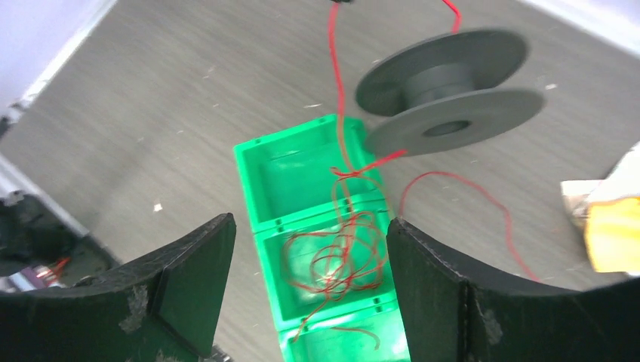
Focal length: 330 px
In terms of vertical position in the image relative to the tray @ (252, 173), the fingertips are further down.
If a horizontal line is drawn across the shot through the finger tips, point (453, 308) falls below it.
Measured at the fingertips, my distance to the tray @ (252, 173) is 31.5 cm.
